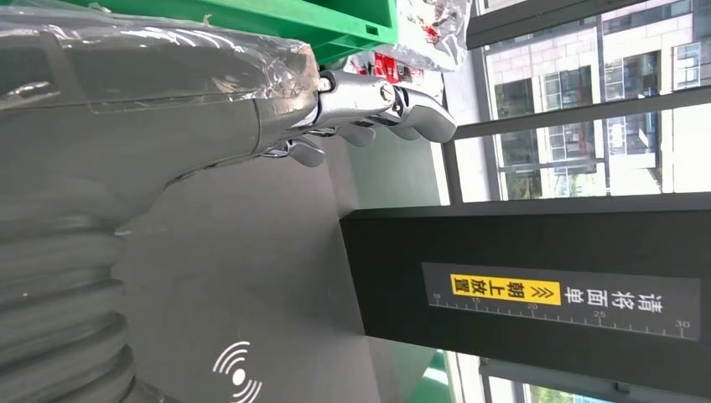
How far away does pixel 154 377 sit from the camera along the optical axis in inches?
8.70

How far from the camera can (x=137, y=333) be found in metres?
0.214
